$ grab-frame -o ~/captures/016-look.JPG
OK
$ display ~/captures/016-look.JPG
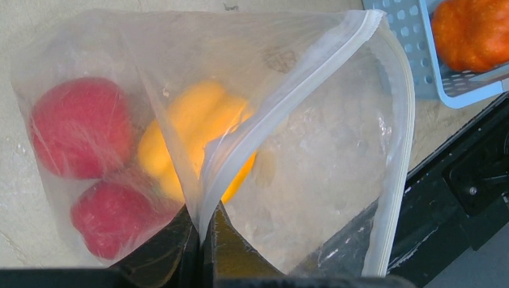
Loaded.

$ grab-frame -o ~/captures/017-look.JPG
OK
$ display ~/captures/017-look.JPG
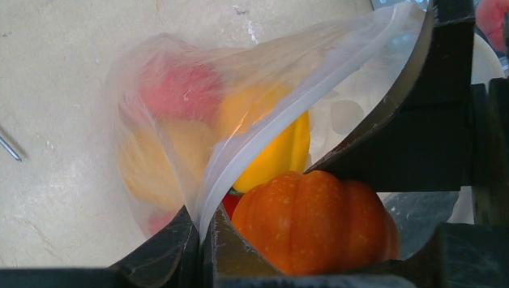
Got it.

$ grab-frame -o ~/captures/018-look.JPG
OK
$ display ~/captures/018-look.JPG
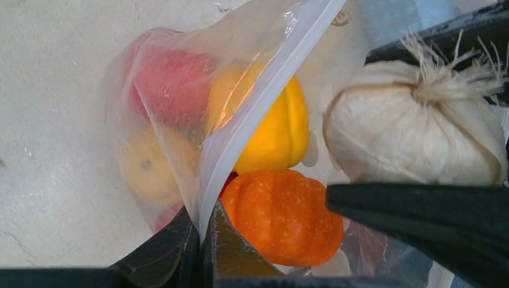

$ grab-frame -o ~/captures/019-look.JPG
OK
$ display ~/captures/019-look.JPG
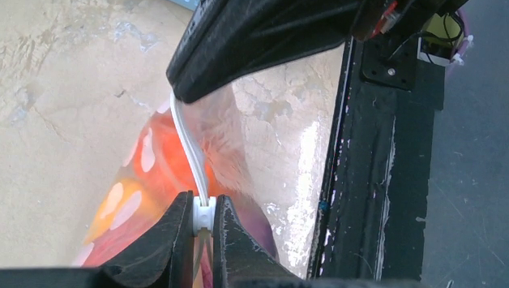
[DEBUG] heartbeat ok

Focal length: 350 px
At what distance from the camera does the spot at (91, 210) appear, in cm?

35.8 cm

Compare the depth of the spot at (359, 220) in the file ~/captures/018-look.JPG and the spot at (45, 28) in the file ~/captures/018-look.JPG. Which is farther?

the spot at (45, 28) in the file ~/captures/018-look.JPG

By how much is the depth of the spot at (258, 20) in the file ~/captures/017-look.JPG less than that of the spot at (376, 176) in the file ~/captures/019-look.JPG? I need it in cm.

7.2 cm

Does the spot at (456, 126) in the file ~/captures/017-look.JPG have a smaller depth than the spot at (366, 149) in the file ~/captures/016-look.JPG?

yes

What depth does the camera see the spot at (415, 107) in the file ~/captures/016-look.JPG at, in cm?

40.2 cm

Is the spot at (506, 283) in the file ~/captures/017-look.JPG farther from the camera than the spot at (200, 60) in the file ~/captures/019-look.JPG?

no

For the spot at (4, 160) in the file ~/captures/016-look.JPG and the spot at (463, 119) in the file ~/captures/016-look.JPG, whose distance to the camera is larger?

the spot at (463, 119) in the file ~/captures/016-look.JPG

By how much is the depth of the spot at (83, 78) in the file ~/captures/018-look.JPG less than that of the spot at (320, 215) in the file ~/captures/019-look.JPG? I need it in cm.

10.3 cm

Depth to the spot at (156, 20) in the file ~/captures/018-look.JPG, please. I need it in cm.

31.7 cm

